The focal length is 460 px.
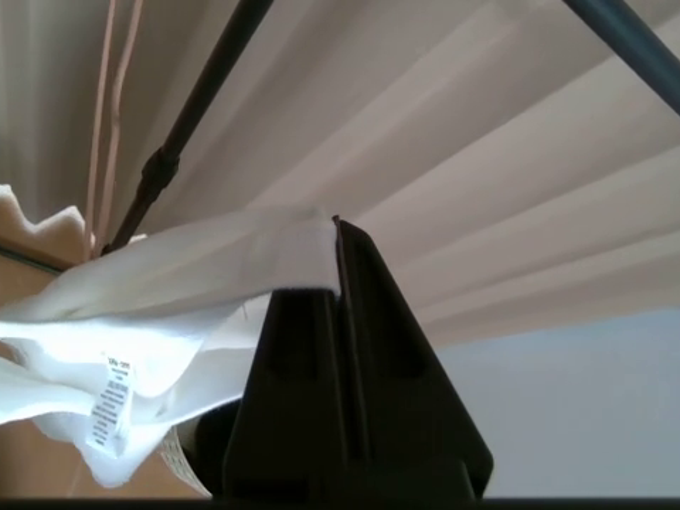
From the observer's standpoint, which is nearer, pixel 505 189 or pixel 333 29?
pixel 333 29

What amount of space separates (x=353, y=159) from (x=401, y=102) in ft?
0.476

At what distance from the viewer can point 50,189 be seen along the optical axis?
1031mm

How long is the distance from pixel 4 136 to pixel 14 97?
0.562 feet

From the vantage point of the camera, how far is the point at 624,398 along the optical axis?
902 mm

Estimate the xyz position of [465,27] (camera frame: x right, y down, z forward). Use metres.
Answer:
(0.132, -0.242, 0.500)

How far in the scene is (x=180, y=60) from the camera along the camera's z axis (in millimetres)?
617

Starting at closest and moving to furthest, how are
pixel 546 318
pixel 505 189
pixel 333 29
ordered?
pixel 333 29
pixel 505 189
pixel 546 318

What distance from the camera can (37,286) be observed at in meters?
1.018

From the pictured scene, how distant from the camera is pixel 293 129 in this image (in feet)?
2.320

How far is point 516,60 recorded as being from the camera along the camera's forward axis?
0.516 meters

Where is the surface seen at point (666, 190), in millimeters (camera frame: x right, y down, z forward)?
(417, -83, 627)

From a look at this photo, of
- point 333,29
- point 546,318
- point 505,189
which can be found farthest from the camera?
point 546,318

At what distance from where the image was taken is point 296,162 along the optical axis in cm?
77.0

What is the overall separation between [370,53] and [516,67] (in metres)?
0.165

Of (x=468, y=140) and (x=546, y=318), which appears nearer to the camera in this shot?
(x=468, y=140)

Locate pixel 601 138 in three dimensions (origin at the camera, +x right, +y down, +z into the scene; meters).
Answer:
(0.310, -0.140, 0.577)

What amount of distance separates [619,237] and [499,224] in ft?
0.553

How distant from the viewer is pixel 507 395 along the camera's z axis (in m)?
1.068

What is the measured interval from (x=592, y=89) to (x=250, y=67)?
0.412 m

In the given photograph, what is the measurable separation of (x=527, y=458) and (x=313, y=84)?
0.876 meters

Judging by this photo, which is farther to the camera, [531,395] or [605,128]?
[531,395]

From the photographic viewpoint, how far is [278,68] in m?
0.606
